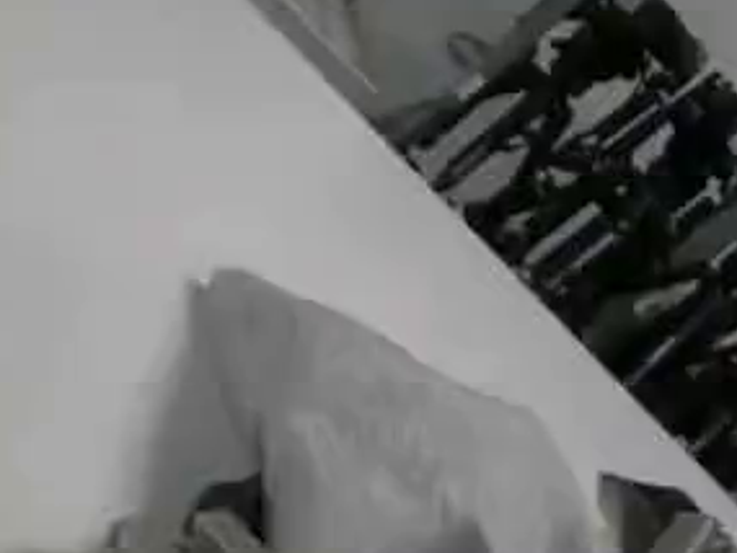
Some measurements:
Along the viewing direction, how far away is the spot at pixel (678, 52)? Answer in a sentence. The estimated depth of the spot at pixel (678, 52) from the camera is 102.7 centimeters.
Check which of the spot at pixel (174, 140) and the spot at pixel (477, 143) is farther from the camera. Answer in a sentence. In terms of distance to the camera, between the spot at pixel (174, 140) and the spot at pixel (477, 143) the larger belongs to the spot at pixel (477, 143).
Say how much deeper the spot at pixel (660, 71) sits than the spot at pixel (324, 122). Answer in a sentence. Depth-wise, the spot at pixel (660, 71) exceeds the spot at pixel (324, 122) by 53.5 centimeters.
How far back from the lens is the spot at pixel (523, 355)? Answer in a sentence. In camera coordinates, the spot at pixel (523, 355) has a depth of 54.6 centimeters.
Say how far the spot at pixel (523, 355) is from the spot at pixel (174, 140). Answer in a sentence. The real-world distance between the spot at pixel (523, 355) and the spot at pixel (174, 140) is approximately 29.6 centimeters.
At what distance from the camera does the spot at pixel (715, 308) appear? Answer in a sentence. From the lens, the spot at pixel (715, 308) is about 144.7 centimeters away.
How far apart, point to point, are the spot at pixel (678, 52) and the spot at pixel (324, 122)? Answer in a sentence. The spot at pixel (324, 122) lies at a distance from the spot at pixel (678, 52) of about 68.0 centimeters.
